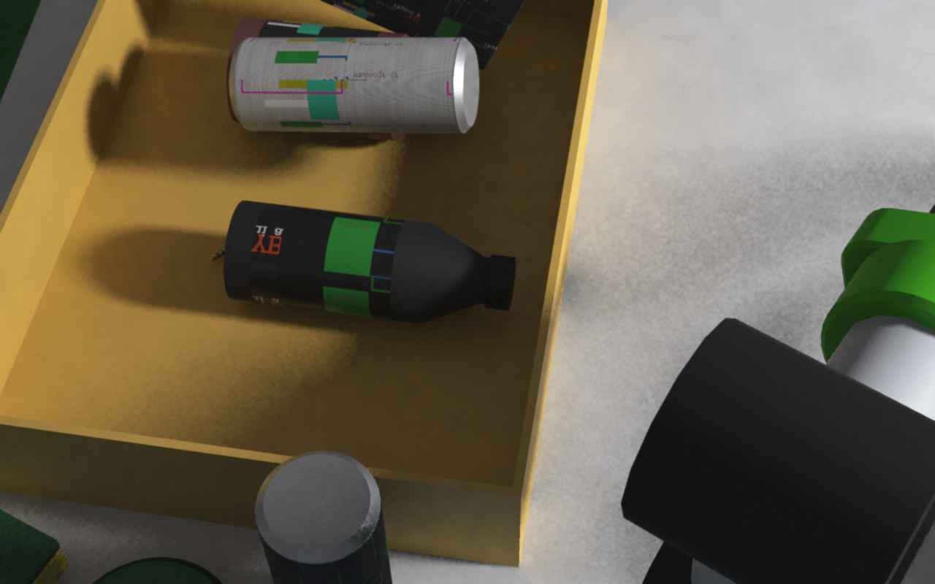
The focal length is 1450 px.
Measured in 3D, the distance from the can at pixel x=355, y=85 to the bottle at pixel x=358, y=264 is 100 mm.
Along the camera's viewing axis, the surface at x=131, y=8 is 919 mm out.
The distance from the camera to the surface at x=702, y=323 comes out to 821 mm.
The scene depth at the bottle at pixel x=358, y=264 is 782 mm.
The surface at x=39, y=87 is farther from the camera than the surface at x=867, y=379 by 387 mm.
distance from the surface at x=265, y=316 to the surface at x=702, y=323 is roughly 247 mm
